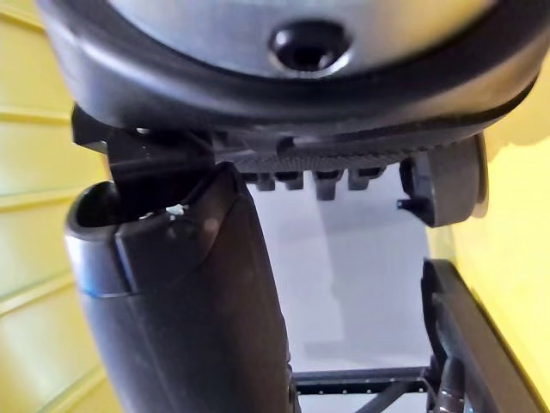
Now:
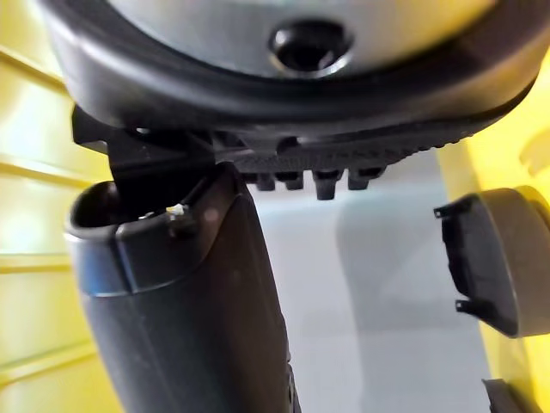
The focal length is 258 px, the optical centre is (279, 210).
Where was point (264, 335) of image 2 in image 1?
on the gripper
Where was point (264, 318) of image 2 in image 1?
on the gripper
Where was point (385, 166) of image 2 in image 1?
on the gripper
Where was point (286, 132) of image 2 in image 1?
on the gripper
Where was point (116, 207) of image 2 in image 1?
on the gripper
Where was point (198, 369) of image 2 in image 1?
on the gripper
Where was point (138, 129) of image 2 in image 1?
on the gripper
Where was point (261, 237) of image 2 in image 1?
on the gripper
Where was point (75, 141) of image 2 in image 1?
on the gripper
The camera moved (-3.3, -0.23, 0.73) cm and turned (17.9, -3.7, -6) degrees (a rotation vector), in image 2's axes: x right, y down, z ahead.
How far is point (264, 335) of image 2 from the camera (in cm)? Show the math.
Same point in image 1: it moves with the camera, so can't triangulate
Depth ≈ 7.6 cm
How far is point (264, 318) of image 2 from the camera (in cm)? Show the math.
Same point in image 1: it moves with the camera, so can't triangulate
Depth ≈ 7.6 cm
